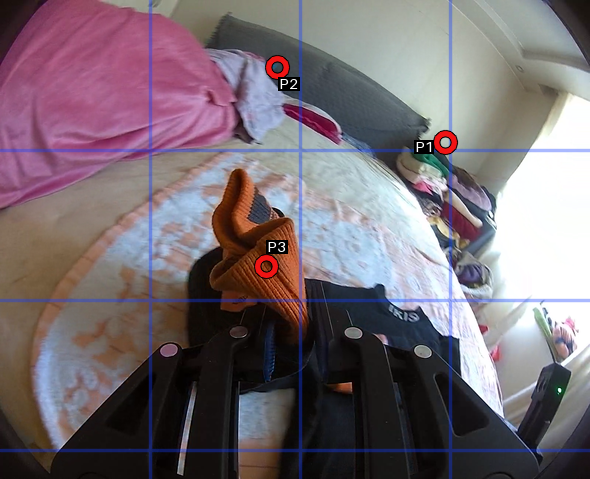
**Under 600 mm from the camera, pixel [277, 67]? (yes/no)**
No.

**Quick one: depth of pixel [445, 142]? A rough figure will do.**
1927 mm.

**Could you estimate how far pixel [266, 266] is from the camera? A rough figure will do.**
83 mm.

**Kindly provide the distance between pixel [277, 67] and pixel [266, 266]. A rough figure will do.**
2035 mm.

